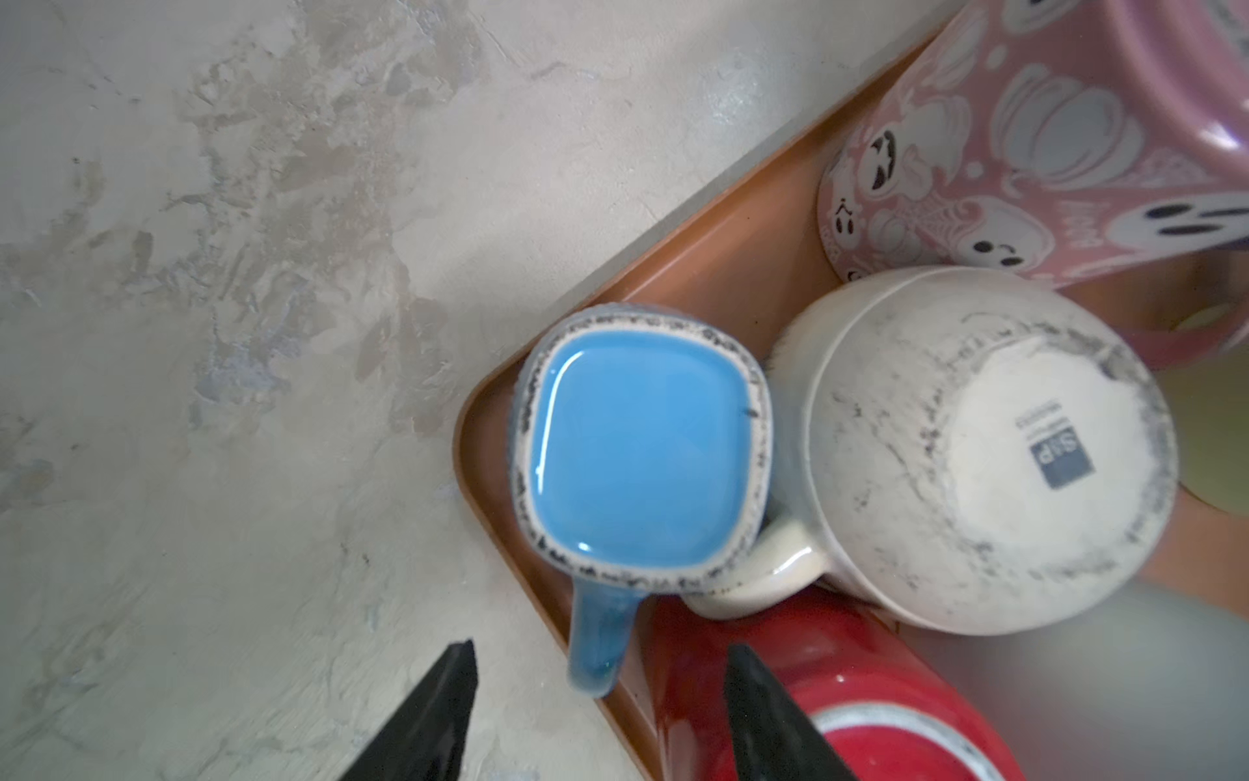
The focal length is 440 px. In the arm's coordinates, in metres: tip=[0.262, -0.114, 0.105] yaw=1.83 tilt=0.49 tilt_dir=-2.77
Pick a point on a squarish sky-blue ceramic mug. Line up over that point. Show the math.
Squarish sky-blue ceramic mug: at (638, 446)
Going straight down, the gripper lands at: (597, 616)
Error right in the image ≈ 0.009 m
Error up in the image ≈ 0.038 m
Image right, in the arm's axes = (cos(yaw), sin(yaw)) = (cos(1.83), sin(1.83)) = (-0.256, 0.967)
Image up, in the arm's axes = (-sin(yaw), cos(yaw)) = (-0.967, -0.256)
Move = error right × image right + error up × image up = 0.009 × (-0.256, 0.967) + 0.038 × (-0.967, -0.256) = (-0.039, -0.001) m
Target = tip + move = (0.262, -0.114) + (-0.039, -0.001) = (0.223, -0.115) m
Distance to move = √((-0.039)² + (-0.001)²) = 0.039 m
Already lined up (within 0.02 m)? 0.039 ≥ 0.02, so no
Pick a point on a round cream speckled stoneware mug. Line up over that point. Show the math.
Round cream speckled stoneware mug: at (947, 440)
Going straight down, the gripper lands at: (597, 616)
Error right in the image ≈ 0.080 m
Error up in the image ≈ 0.038 m
Image right, in the arm's axes = (cos(yaw), sin(yaw)) = (cos(1.83), sin(1.83)) = (-0.256, 0.967)
Image up, in the arm's axes = (-sin(yaw), cos(yaw)) = (-0.967, -0.256)
Move = error right × image right + error up × image up = 0.080 × (-0.256, 0.967) + 0.038 × (-0.967, -0.256) = (-0.057, 0.068) m
Target = tip + move = (0.262, -0.114) + (-0.057, 0.068) = (0.205, -0.046) m
Distance to move = √((-0.057)² + 0.068²) = 0.089 m
Already lined up (within 0.02 m)? 0.089 ≥ 0.02, so no
